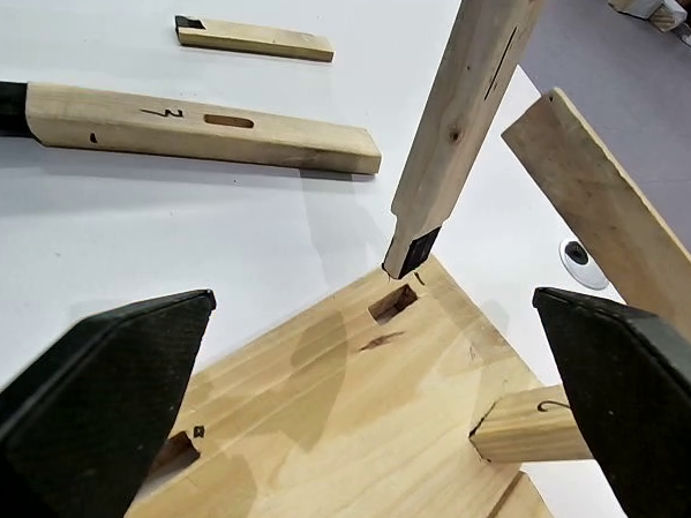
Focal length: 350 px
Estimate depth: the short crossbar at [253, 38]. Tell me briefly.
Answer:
Relative to the camera, the short crossbar at [253, 38] sits at a depth of 337 mm.
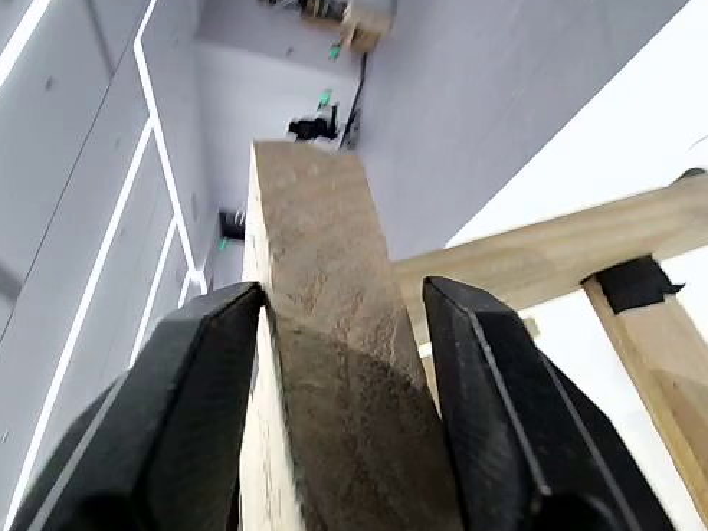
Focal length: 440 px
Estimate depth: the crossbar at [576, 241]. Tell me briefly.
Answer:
Relative to the camera, the crossbar at [576, 241] sits at a depth of 200 mm.
